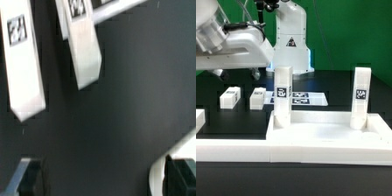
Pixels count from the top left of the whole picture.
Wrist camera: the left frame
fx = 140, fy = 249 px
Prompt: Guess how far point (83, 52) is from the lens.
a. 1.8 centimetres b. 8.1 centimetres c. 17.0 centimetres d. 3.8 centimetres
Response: c. 17.0 centimetres

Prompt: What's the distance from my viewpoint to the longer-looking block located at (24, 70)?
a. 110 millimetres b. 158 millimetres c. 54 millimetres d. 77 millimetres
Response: b. 158 millimetres

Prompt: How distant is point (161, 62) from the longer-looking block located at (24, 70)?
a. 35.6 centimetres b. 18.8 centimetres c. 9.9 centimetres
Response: b. 18.8 centimetres

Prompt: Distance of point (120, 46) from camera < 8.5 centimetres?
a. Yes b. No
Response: b. No

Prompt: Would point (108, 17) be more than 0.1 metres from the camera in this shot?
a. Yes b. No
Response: a. Yes

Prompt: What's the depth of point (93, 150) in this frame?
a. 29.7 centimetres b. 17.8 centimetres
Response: b. 17.8 centimetres

